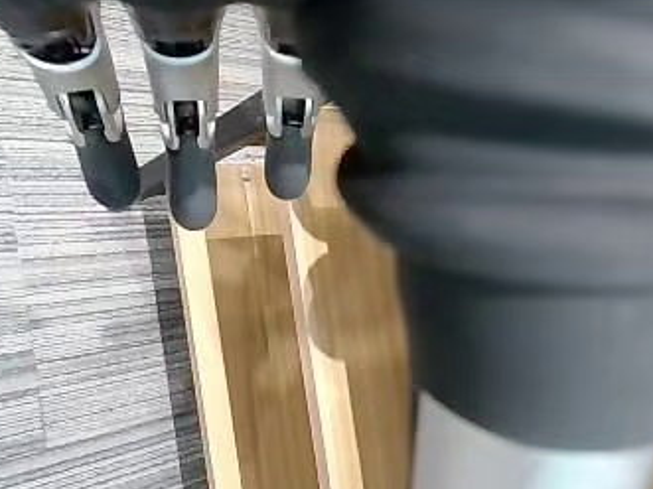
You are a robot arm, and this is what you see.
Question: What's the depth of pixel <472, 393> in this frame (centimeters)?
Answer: 5.4 centimeters.

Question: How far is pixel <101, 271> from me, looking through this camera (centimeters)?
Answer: 57.5 centimeters.

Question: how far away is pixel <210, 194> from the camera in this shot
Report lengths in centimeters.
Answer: 16.7 centimeters.

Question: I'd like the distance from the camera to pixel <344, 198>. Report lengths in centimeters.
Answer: 6.3 centimeters.

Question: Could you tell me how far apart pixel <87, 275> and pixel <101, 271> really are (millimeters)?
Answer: 15 millimeters.

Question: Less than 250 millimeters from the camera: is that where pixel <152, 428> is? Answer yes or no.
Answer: No.

